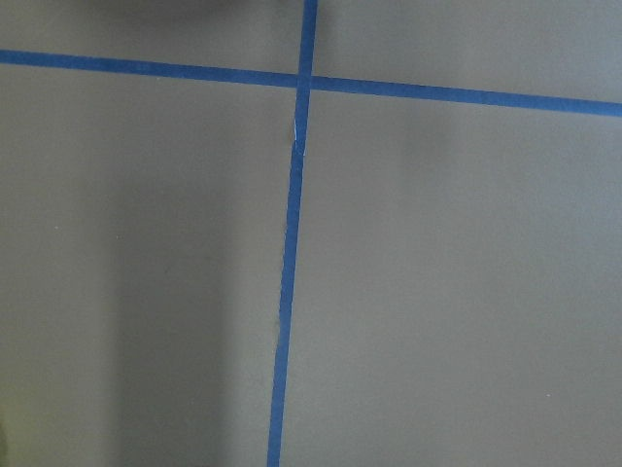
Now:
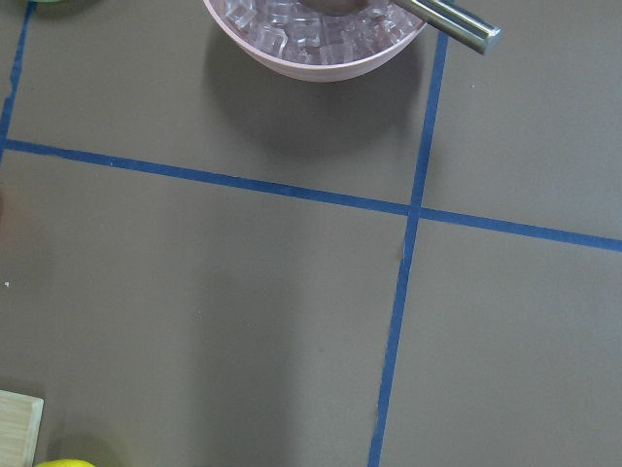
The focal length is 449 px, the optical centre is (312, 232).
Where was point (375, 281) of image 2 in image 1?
[264, 171]
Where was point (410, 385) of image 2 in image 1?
[315, 287]
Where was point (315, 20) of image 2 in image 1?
out of view
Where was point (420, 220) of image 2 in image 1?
[311, 92]
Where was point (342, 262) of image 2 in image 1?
[223, 151]
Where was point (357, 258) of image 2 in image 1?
[240, 145]
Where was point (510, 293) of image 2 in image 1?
[423, 170]
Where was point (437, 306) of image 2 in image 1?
[340, 194]
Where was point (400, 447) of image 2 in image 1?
[309, 355]
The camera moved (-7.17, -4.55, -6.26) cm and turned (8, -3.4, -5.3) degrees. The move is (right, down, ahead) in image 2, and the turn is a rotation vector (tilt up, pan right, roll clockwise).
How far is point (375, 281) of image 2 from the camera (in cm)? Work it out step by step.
Same point in image 1: (264, 171)
Lens distortion: small
Without the rotation = (264, 171) rotated by (-8, 3.4, 5.3) degrees = (294, 231)
Parallax in x = 294 - 375 = -81 px
Pixels from centre = 294 - 312 = -18 px
Depth = (focal length × move right - pixels from centre × move ahead) / parallax = (449 × (-7.17) - (-18) × (-6.26)) / (-81) = (-3219.33 - 112.68) / (-81) = -3332.01 / (-81) = 41.1 cm
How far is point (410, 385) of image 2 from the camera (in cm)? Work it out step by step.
Same point in image 1: (315, 287)
Lens distortion: small
Without the rotation = (315, 287) rotated by (-8, 3.4, 5.3) degrees = (334, 354)
Parallax in x = 334 - 410 = -76 px
Pixels from centre = 334 - 312 = 22 px
Depth = (focal length × move right - pixels from centre × move ahead) / parallax = (449 × (-7.17) - 22 × (-6.26)) / (-76) = (-3219.33 - (-137.72)) / (-76) = -3081.61 / (-76) = 40.5 cm
